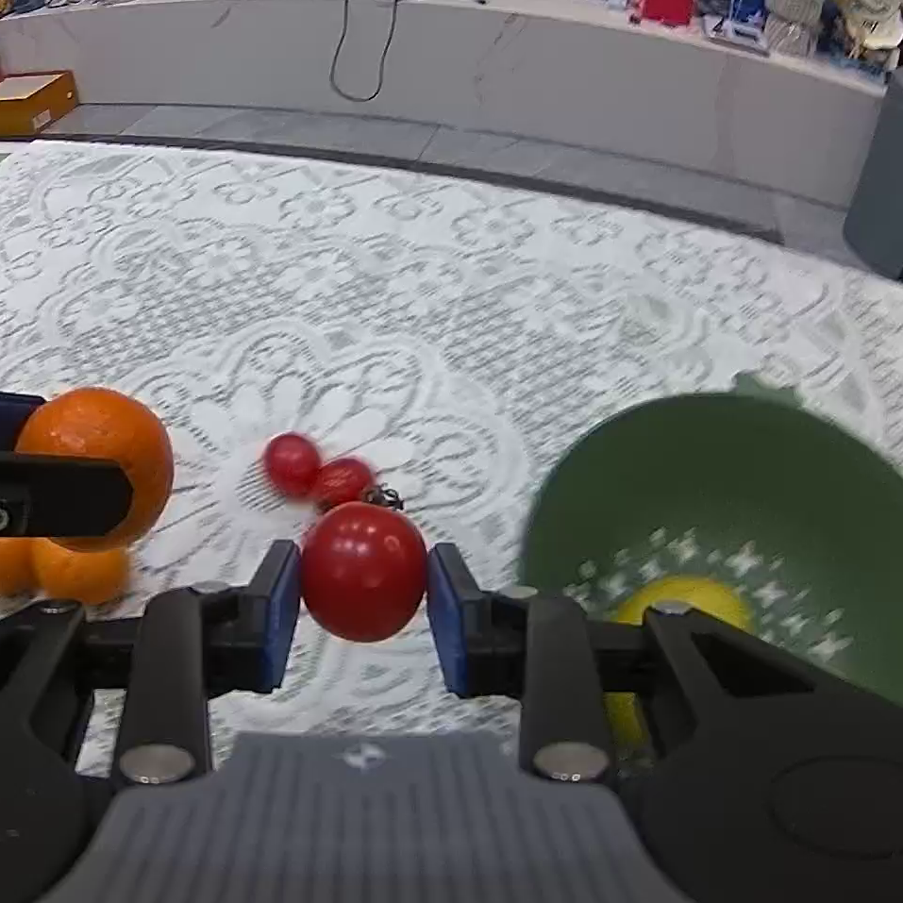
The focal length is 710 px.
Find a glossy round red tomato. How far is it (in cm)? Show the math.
Pixel: (342, 478)
Edge pixels: (313, 489), (373, 473)
Size in the image = sqrt((373 - 313)^2 + (489 - 473)^2) = 62 px
Actual size: about 2.9 cm
Depth = focal length * actual size / size in the image = 710 * 2.9 / 62 = 33.2 cm
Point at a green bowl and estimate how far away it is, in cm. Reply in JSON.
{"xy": [745, 491], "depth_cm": 29.4}
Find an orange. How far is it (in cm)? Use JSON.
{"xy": [64, 572], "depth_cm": 28.6}
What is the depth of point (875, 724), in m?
0.052
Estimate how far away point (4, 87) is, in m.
1.788
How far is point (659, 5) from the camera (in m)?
1.306
